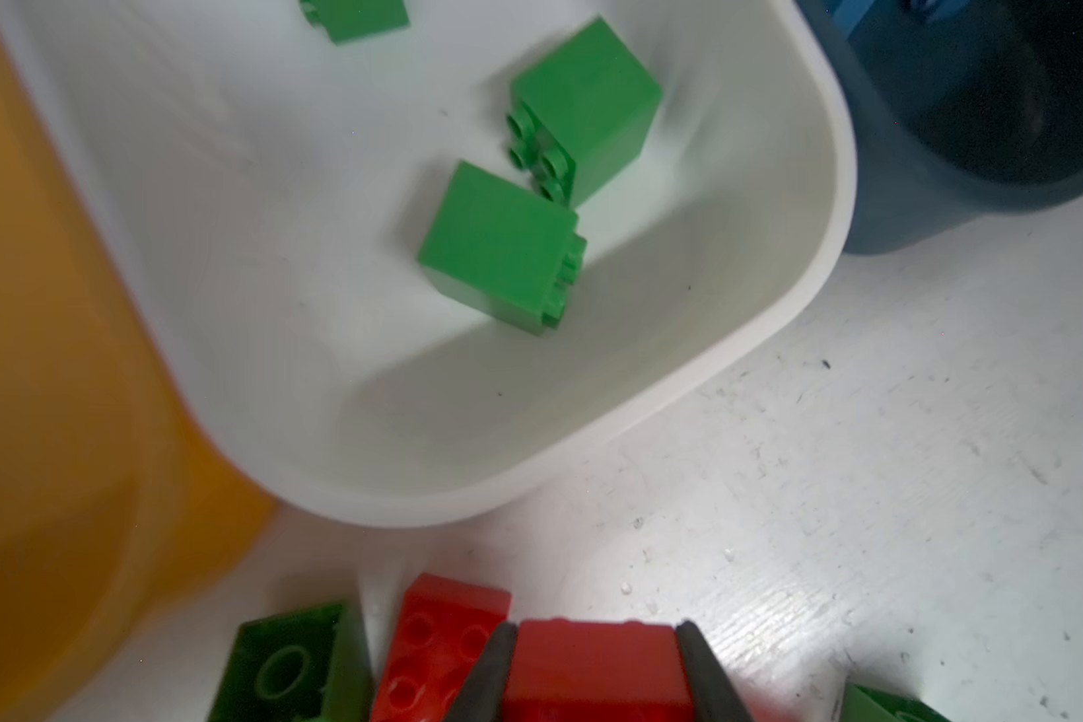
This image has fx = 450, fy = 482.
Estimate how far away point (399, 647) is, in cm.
12.9
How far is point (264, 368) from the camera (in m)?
0.106
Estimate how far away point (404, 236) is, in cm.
15.8
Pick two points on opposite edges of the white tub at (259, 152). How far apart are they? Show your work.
Real size ≈ 15.4 cm
Opposite edges: (115, 262), (834, 262)
Apparent size = 834 − 115 = 719 px
